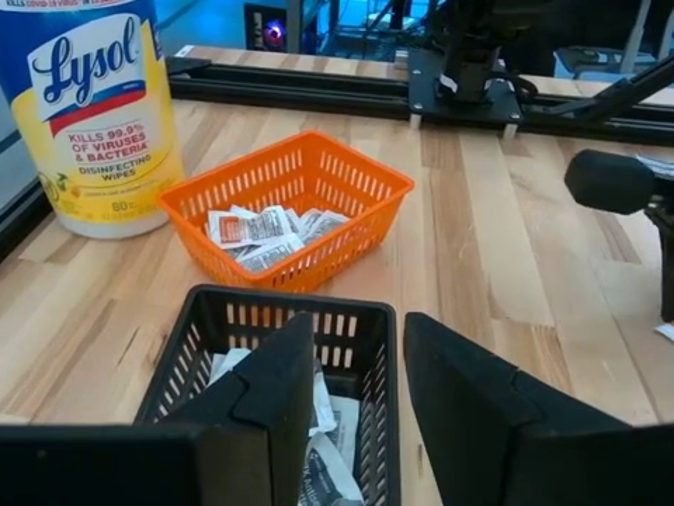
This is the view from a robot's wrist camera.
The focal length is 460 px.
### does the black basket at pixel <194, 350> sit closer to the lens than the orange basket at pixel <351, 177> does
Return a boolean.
True

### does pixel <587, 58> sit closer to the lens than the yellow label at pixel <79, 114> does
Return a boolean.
False

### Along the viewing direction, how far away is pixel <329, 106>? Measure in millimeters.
555

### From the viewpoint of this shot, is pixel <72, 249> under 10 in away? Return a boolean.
False

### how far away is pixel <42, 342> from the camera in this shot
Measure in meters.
0.285

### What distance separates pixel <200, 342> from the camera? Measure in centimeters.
25.5

